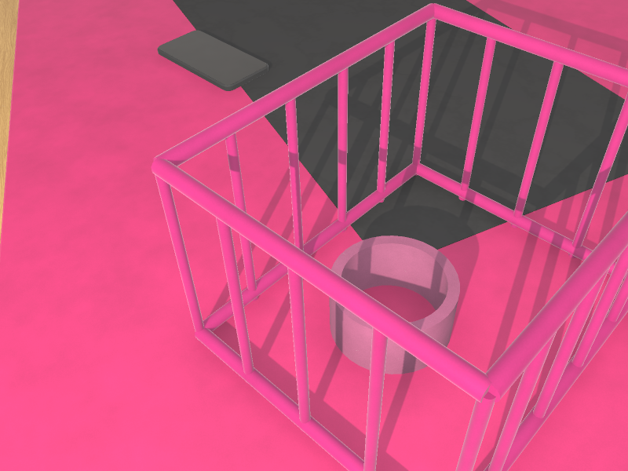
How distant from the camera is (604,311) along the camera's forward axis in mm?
395

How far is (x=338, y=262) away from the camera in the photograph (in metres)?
0.47

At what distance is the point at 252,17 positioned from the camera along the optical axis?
2.836 feet

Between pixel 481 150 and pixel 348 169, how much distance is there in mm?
138

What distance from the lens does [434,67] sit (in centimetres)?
75.7

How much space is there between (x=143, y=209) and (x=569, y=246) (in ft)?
1.24

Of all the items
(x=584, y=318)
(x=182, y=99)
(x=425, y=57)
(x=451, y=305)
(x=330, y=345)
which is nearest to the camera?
(x=584, y=318)

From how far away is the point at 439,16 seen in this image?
1.610ft

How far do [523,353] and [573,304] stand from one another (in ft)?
0.13

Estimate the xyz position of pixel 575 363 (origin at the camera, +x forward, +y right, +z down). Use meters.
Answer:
(0.436, 0.181, 0.089)

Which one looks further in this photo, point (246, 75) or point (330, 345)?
point (246, 75)

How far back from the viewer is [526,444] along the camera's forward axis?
0.40 metres

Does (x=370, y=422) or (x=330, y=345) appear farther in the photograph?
(x=330, y=345)

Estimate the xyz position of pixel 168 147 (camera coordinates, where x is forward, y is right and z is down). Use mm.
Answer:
(656, -152, -92)

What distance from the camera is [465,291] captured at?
50.6 centimetres

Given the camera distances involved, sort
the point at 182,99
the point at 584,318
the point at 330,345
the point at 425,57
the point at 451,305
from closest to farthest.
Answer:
the point at 584,318, the point at 451,305, the point at 330,345, the point at 425,57, the point at 182,99

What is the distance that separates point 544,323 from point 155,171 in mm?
222

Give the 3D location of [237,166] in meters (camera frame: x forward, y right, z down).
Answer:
(0.410, -0.050, -0.045)

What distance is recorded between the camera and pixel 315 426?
16.12 inches

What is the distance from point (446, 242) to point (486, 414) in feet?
0.97

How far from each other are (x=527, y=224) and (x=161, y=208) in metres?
0.33

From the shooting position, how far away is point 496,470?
0.38m
